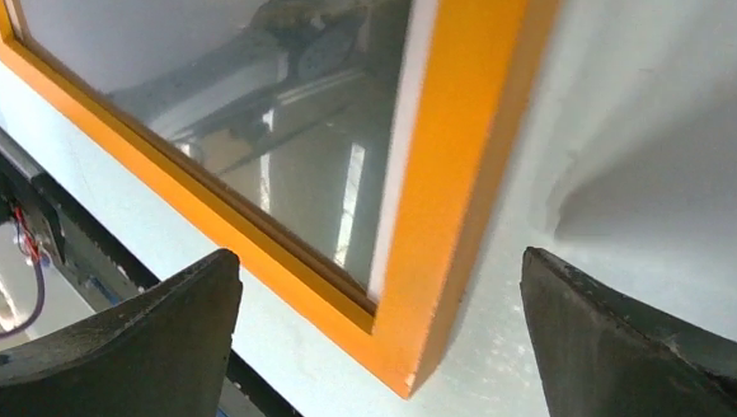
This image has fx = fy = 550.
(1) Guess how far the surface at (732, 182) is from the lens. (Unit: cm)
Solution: ~11.3 centimeters
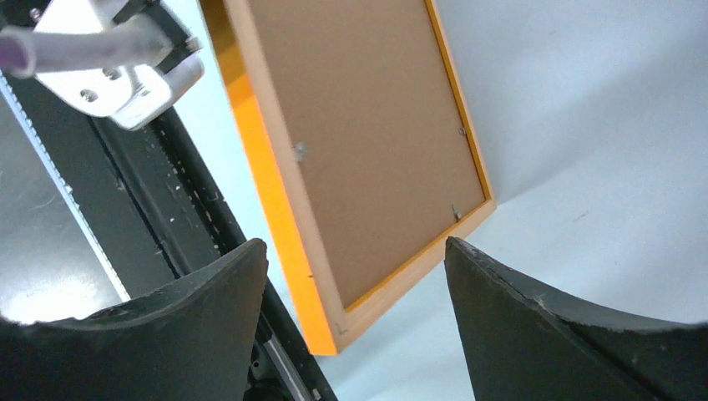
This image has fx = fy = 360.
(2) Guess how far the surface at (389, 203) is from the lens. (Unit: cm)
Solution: ~25.9 centimeters
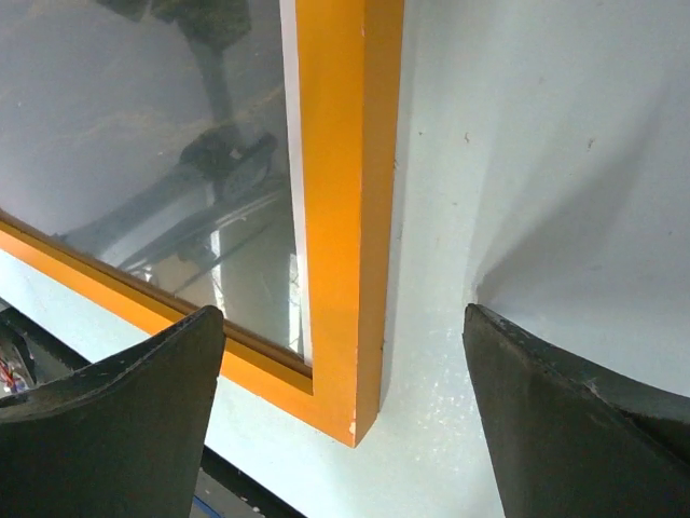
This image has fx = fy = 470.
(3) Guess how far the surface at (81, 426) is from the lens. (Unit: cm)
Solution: ~6.9 centimeters
